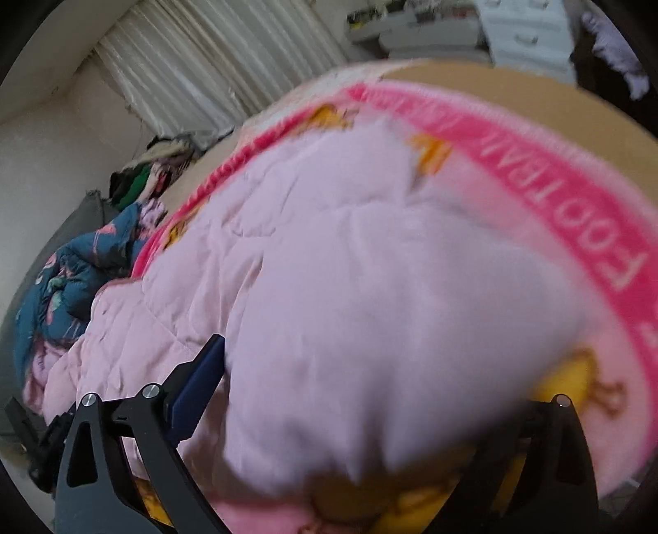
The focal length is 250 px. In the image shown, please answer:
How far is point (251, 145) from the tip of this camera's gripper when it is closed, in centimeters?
66.0

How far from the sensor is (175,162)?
1.912 meters

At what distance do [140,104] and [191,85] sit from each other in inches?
24.55

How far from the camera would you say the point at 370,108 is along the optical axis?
447 mm

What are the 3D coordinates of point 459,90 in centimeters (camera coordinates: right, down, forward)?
(25.3, -34.2, 34.1)

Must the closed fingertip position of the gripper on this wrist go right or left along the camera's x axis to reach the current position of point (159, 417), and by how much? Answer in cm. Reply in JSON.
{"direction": "left", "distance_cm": 5.5}

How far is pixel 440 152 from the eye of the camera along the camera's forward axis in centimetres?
25.6

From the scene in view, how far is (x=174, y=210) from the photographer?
3.117ft

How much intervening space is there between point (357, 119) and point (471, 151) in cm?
28.8

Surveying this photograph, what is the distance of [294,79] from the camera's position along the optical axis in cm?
211.2

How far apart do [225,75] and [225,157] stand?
1778mm

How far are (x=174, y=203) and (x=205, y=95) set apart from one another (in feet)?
5.992

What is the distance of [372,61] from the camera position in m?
2.080

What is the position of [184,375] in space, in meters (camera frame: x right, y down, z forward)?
(-0.055, 0.041, 0.079)

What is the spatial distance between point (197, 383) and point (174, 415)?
1.9 centimetres

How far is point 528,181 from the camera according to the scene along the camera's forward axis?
0.172 metres

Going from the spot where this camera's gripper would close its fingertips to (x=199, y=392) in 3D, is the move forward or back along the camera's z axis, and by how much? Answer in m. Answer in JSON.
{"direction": "back", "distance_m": 0.049}

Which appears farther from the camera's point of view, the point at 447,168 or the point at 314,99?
the point at 314,99

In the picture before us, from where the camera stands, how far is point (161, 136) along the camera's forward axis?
201.8 cm

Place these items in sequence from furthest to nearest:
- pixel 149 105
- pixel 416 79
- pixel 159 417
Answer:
pixel 149 105 > pixel 416 79 > pixel 159 417

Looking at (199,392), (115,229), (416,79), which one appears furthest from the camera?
(115,229)

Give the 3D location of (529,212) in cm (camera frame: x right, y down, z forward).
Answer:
(17.0, -4.7, 15.7)

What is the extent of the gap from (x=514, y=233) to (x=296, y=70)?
9.353ft

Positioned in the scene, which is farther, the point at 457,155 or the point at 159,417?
the point at 457,155

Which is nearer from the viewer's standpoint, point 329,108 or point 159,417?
point 159,417

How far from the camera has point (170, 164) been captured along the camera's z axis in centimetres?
184.5

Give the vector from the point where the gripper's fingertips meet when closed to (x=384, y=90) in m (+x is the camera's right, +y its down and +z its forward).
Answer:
(0.134, -0.454, 0.341)
